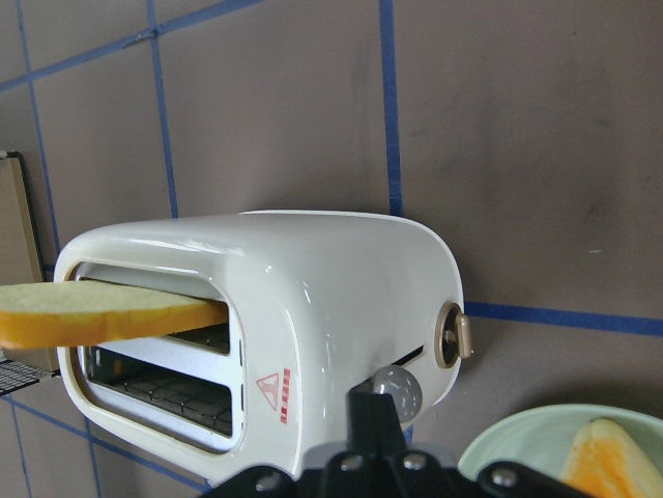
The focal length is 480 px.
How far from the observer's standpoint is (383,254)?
0.251 meters

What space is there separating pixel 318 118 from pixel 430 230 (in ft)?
0.417

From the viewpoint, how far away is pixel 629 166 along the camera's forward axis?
0.861 ft

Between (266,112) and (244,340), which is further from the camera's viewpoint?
(266,112)

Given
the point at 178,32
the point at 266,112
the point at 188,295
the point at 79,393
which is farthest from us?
the point at 178,32

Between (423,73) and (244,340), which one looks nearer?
(244,340)

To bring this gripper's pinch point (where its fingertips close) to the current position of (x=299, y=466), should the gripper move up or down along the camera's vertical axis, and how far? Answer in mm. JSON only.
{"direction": "down", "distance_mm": 35}

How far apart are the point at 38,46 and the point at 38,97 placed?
58mm

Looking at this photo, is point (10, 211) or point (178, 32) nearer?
point (178, 32)

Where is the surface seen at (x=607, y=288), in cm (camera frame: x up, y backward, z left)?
(-2.3, -27.9, -15.9)

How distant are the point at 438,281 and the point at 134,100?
37.1 cm

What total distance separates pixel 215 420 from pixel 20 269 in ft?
1.712

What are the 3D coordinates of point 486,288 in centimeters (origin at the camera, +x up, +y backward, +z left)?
(-2.6, -31.8, -10.1)

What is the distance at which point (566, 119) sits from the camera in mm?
276

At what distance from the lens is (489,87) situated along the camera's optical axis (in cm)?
29.6

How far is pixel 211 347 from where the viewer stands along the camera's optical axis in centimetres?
24.8

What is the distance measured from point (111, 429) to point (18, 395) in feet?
2.066

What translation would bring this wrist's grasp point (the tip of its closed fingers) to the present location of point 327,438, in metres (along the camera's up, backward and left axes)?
(-0.021, -0.041, 0.014)

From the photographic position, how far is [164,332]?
22.1 cm

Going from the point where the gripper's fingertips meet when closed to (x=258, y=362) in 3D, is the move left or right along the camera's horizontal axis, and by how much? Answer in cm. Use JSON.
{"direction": "left", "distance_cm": 4.5}

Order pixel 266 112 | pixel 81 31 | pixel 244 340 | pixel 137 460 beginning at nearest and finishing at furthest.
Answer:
1. pixel 244 340
2. pixel 266 112
3. pixel 81 31
4. pixel 137 460

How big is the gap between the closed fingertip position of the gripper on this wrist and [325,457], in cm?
2.7

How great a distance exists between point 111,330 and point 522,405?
10.07 inches

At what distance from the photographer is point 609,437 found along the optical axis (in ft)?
0.882

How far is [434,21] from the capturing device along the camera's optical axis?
0.307 m

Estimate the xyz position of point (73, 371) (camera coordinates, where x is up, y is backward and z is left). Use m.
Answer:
(-0.078, -0.306, 0.166)

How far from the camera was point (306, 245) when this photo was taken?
8.75 inches
